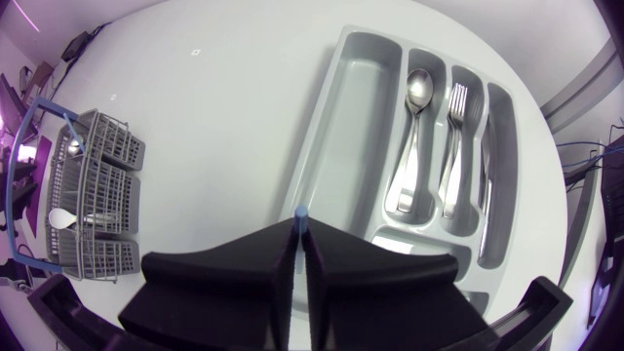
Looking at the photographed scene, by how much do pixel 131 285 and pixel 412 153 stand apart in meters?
0.459

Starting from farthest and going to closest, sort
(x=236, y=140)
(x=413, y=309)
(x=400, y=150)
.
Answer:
(x=236, y=140), (x=400, y=150), (x=413, y=309)

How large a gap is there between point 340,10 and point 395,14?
112 millimetres

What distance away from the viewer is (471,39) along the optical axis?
12.50 inches

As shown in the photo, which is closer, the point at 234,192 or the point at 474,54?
the point at 234,192

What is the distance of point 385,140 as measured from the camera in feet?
0.760

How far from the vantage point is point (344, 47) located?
25.2 centimetres

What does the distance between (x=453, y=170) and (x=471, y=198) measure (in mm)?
46

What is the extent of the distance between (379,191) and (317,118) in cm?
9.6

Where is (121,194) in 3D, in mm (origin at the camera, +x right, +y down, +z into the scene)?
(-254, 42, 231)

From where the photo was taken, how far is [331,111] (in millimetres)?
271

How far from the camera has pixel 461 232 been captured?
0.197 m

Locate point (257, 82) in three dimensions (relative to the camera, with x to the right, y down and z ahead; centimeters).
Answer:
(-6.7, -12.1, 30.8)

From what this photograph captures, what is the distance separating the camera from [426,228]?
189mm

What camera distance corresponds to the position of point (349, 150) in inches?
10.44

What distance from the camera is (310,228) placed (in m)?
0.085

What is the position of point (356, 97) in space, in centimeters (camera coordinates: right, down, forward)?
(7.2, -9.2, 28.7)

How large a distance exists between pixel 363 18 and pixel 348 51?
14.5cm

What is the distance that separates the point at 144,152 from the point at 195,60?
186mm

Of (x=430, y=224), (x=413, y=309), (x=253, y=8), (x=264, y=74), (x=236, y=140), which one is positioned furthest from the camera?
(x=253, y=8)

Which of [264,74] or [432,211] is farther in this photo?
[264,74]

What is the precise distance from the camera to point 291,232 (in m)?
0.082

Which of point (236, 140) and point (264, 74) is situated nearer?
point (236, 140)
